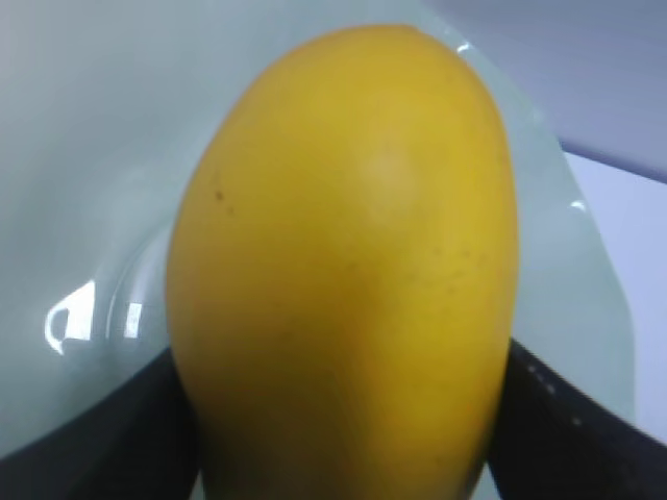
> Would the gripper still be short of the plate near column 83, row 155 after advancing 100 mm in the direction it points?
nope
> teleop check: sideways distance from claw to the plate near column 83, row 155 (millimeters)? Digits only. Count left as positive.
+79
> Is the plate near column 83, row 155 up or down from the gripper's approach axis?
up
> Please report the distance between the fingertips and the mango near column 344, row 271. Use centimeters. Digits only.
5.5
